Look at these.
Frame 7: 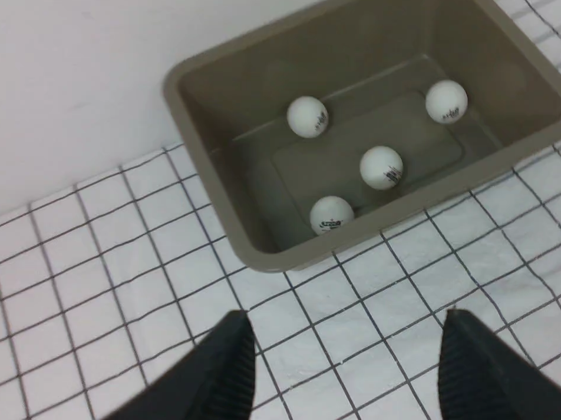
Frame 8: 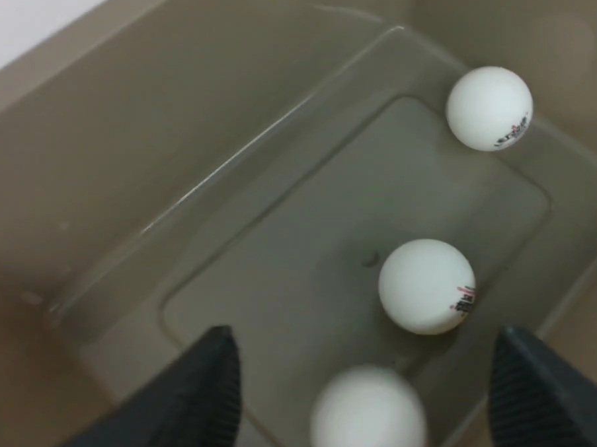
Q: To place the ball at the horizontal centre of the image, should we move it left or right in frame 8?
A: left
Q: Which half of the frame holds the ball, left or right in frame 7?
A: right
